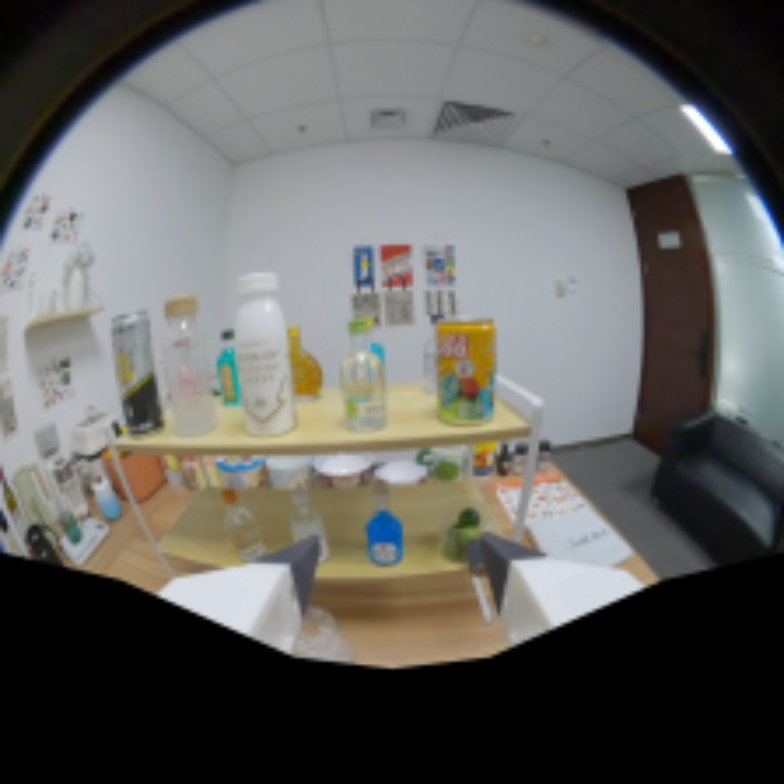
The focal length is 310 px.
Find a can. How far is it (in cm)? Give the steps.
Position in the image: (467, 348)
Edge pixels: (439, 369), (495, 369)
Apparent size = 495 − 439 = 56 px
Physical size ≈ 4.9 cm
Distance = focal length × physical size ÷ apparent size = 310 × 4.9 ÷ 56 = 27.1 cm
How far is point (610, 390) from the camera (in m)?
2.25
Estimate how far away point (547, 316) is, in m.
2.06
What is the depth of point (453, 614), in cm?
37.5
